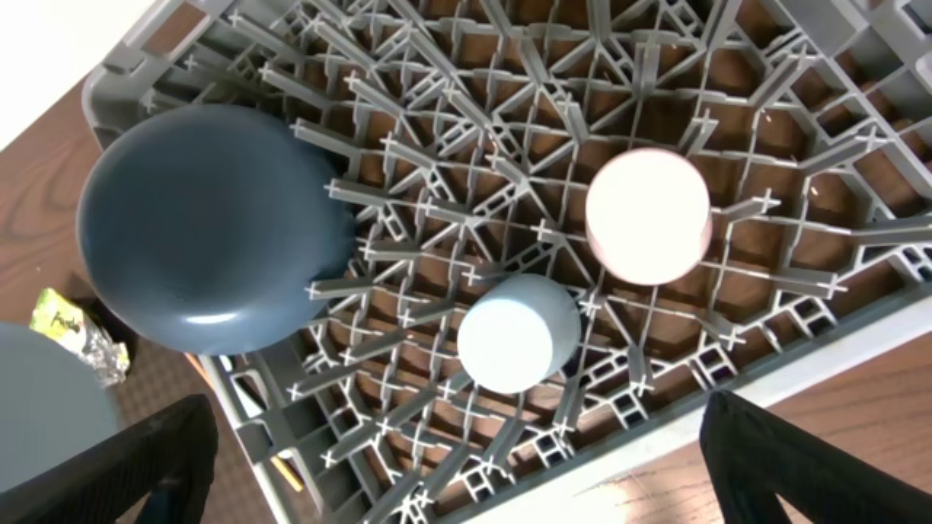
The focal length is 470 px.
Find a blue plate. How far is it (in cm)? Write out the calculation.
Pixel: (206, 235)
Opposite edges: (167, 111), (259, 348)
Apparent size = √((259 − 167)² + (348 − 111)²) = 254 px
Actual size ≈ 18.7 cm
Distance = focal length × actual size ÷ apparent size = 470 × 18.7 ÷ 254 = 34.6 cm
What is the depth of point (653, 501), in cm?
34.6
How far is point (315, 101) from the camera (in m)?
0.41
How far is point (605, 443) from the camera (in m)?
0.35
